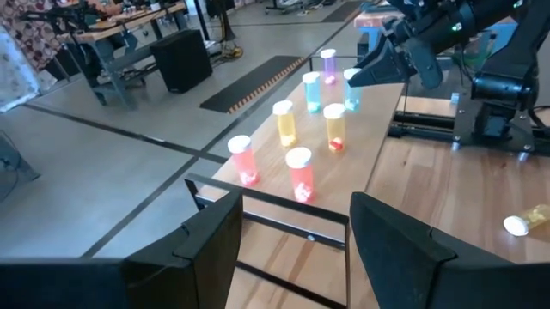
Q1. Follow the gripper's pointing line: does it get within 0.71 inches of the pink bottle at <298, 155>? Yes or no?
A1. no

Q2. What is the depth gap between the gripper fingertips and the pink bottle at <298, 155>, along the approach direction only? No need to be exact.
A2. ~7 inches

